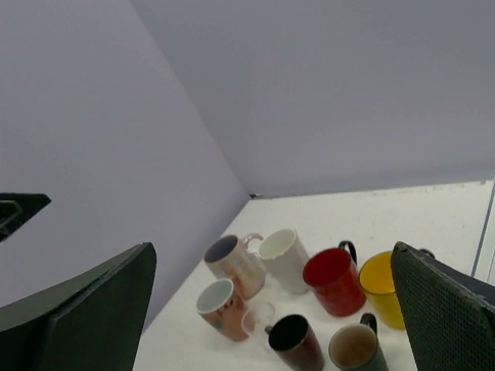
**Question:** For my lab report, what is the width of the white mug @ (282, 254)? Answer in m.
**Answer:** 0.078

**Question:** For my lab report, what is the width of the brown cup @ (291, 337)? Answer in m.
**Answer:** 0.058

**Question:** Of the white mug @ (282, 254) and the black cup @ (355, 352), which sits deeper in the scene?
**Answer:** white mug

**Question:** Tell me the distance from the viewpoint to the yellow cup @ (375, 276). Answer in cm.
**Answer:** 63.9

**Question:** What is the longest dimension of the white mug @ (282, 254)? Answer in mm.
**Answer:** 128

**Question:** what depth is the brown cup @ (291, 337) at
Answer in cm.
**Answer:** 62.5

